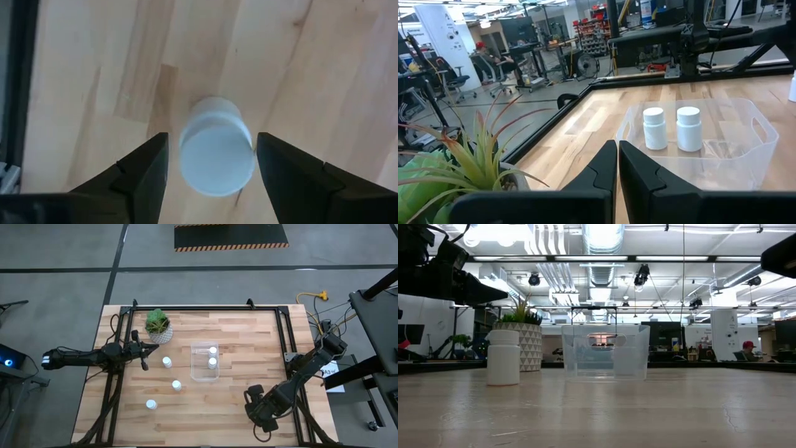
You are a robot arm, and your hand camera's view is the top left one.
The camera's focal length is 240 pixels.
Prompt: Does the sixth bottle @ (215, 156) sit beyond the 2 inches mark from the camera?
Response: yes

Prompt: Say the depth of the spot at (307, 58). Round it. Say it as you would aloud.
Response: seven inches

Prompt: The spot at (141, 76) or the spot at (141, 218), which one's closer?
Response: the spot at (141, 218)

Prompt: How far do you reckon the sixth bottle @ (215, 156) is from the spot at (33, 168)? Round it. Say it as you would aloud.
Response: seven inches

